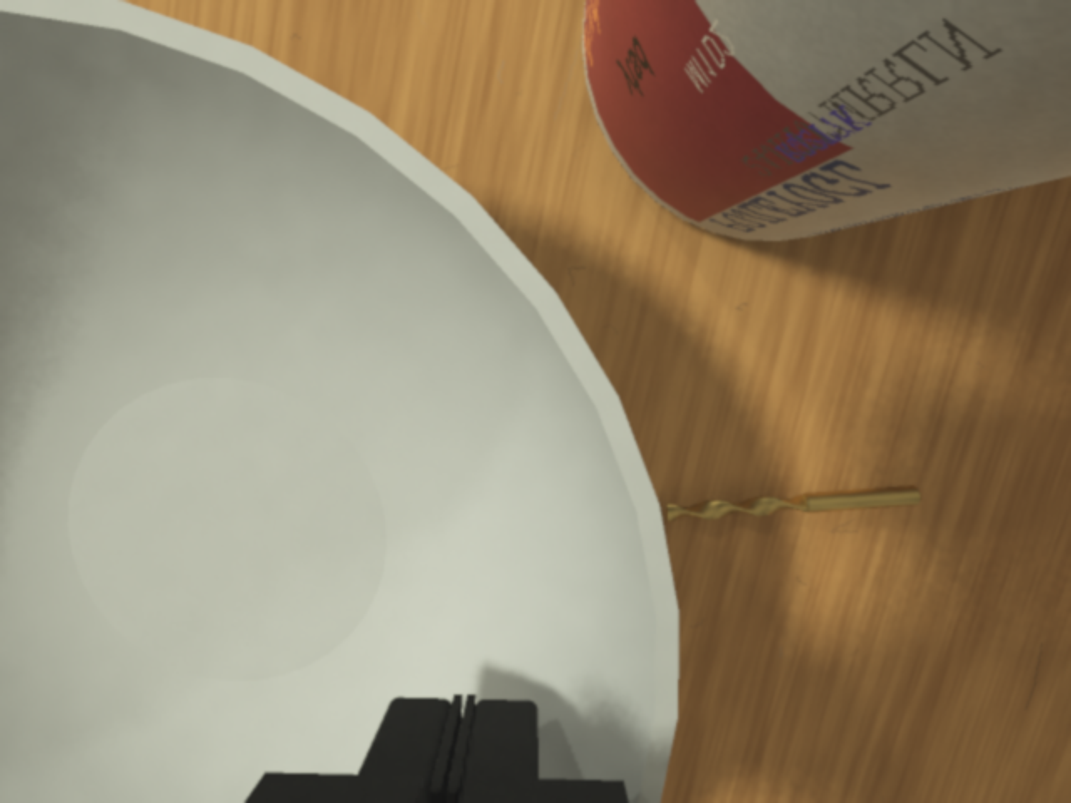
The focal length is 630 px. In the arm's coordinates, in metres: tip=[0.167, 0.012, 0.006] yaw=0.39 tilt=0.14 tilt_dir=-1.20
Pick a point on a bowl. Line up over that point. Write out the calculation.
Bowl: pixel (288, 440)
Where the gripper would land: (475, 662)
Offset right in the image: about -0.040 m
Offset up in the image: about 0.042 m
Image right, in the arm's axes = (cos(yaw), sin(yaw)) = (cos(0.39), sin(0.39)) = (0.925, 0.380)
Image up, in the arm's axes = (-sin(yaw), cos(yaw)) = (-0.380, 0.925)
Move = offset right * image right + offset up * image up = -0.040 * (0.925, 0.380) + 0.042 * (-0.380, 0.925) = (-0.053, 0.024) m
New position = tip + move = (0.167, 0.012) + (-0.053, 0.024) = (0.114, 0.036) m
Length of the move = sqrt((-0.053)^2 + 0.024^2) = 0.058 m
Lined up before the move (within 0.02 m)? 0.058 >= 0.02, so no
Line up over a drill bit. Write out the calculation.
Drill bit: pixel (802, 502)
Where the gripper would land: (475, 662)
Offset right in the image: about 0.068 m
Offset up in the image: about 0.031 m
Image right, in the arm's axes = (cos(yaw), sin(yaw)) = (cos(0.39), sin(0.39)) = (0.925, 0.380)
Image up, in the arm's axes = (-sin(yaw), cos(yaw)) = (-0.380, 0.925)
Move = offset right * image right + offset up * image up = 0.068 * (0.925, 0.380) + 0.031 * (-0.380, 0.925) = (0.051, 0.055) m
New position = tip + move = (0.167, 0.012) + (0.051, 0.055) = (0.218, 0.067) m
Length of the move = sqrt(0.051^2 + 0.055^2) = 0.075 m
Lined up before the move (within 0.02 m)? 0.075 >= 0.02, so no
